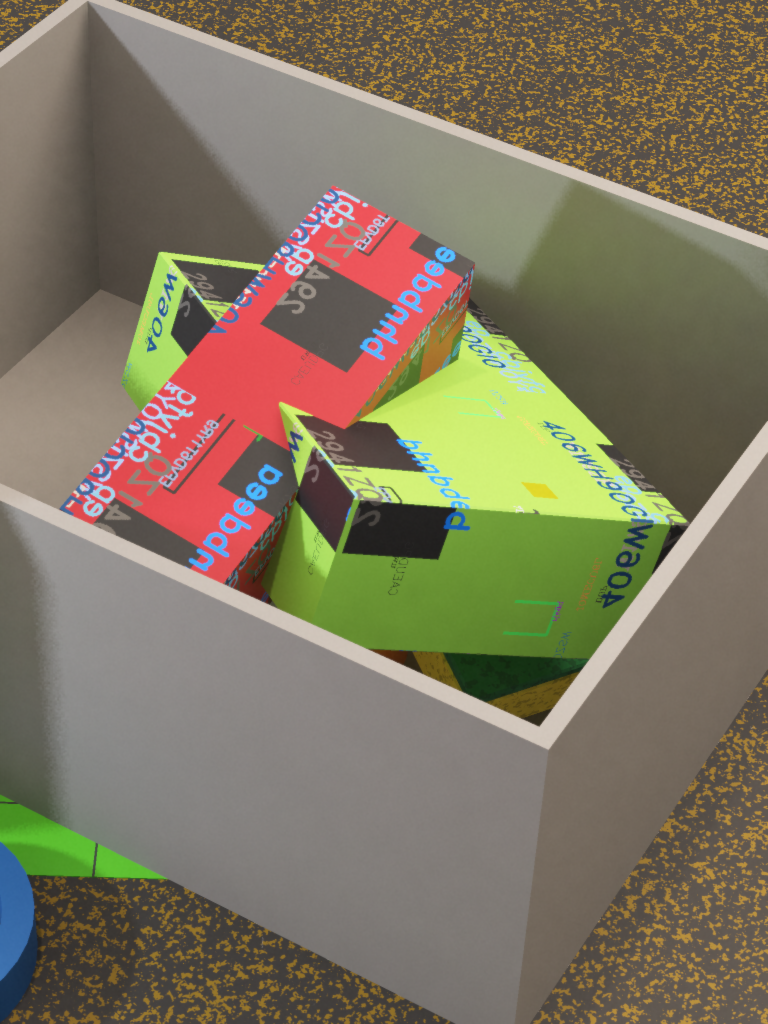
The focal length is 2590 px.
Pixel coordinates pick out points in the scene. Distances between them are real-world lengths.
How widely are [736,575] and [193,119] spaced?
35.8 cm

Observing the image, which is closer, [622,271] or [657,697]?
[657,697]

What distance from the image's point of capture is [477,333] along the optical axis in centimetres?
111.8

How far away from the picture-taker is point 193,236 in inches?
48.77

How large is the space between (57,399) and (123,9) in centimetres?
18.7

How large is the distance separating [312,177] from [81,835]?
1.065 feet

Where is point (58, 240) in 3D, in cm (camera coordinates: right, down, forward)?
(-15.6, -13.0, 124.2)

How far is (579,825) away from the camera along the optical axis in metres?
0.934

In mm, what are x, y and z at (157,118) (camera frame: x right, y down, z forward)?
(-106, -183, 1204)

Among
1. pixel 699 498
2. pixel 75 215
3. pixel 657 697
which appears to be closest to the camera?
pixel 657 697

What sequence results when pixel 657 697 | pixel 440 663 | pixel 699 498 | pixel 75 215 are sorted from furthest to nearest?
pixel 75 215 → pixel 699 498 → pixel 440 663 → pixel 657 697

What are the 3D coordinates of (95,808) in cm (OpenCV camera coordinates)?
(-11.4, 11.7, 102.5)

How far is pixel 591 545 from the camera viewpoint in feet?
3.237

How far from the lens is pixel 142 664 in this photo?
3.117ft

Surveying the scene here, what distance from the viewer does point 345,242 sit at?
1.027 meters

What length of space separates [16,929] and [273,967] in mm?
100

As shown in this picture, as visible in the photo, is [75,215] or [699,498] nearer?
[699,498]

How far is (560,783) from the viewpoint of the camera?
88.8cm

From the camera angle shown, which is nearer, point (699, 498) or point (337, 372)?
point (337, 372)

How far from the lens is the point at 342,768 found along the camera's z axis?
0.924 meters

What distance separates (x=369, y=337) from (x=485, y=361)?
0.100 metres

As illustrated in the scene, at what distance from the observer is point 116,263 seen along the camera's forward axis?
1.279m

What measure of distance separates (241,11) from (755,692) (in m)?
0.582
